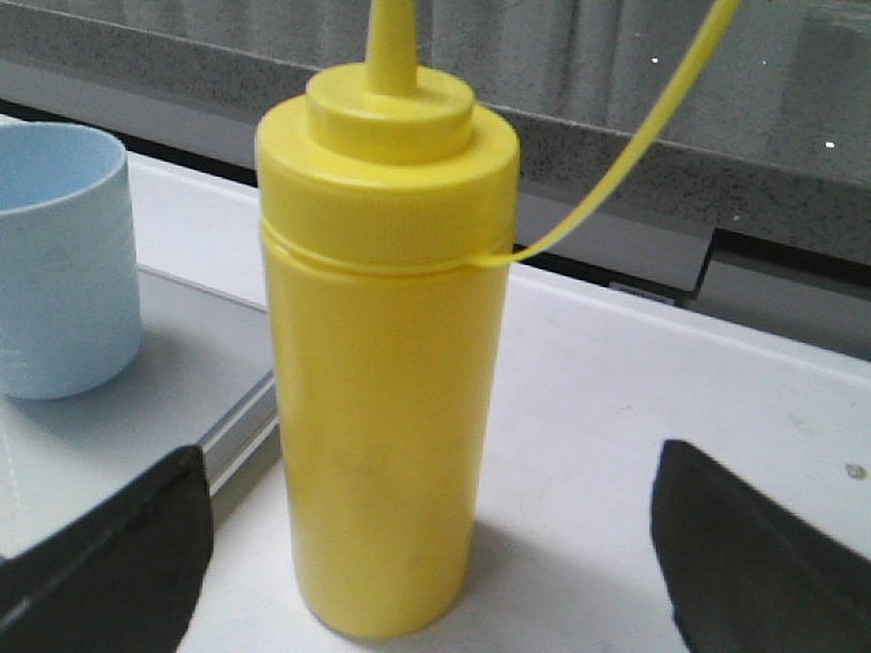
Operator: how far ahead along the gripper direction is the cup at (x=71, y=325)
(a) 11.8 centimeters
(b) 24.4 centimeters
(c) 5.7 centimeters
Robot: a
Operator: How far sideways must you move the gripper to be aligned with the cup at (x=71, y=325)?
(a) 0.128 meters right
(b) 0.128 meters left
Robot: b
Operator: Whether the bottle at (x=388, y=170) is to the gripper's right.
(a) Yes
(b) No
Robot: b
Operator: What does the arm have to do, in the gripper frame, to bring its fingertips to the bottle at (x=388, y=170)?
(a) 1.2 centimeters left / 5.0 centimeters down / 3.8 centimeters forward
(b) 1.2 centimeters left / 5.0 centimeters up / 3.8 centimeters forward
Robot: b
